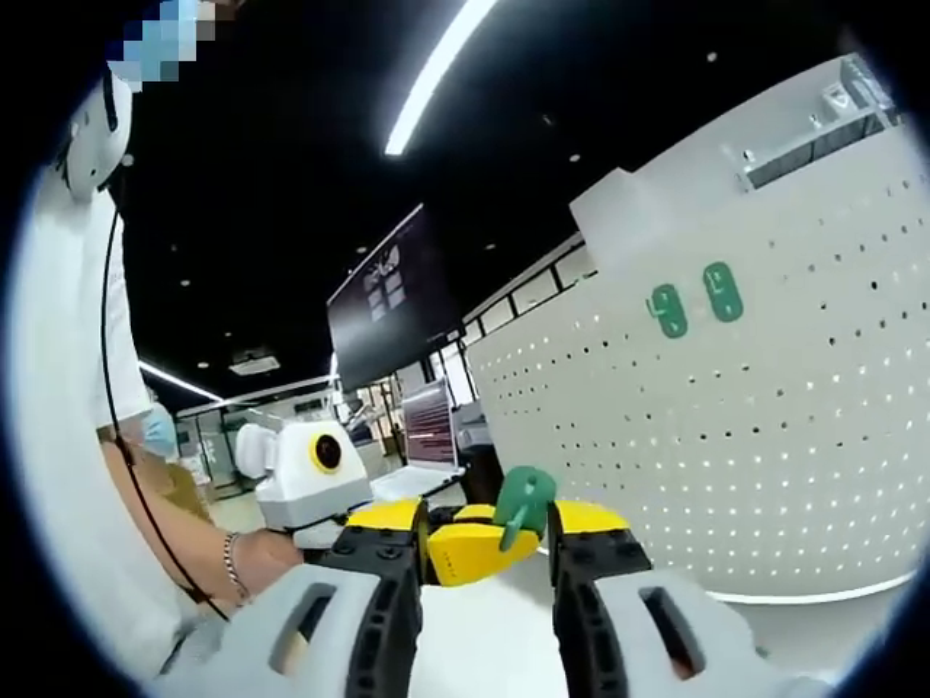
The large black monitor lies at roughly 76.9cm from the camera.
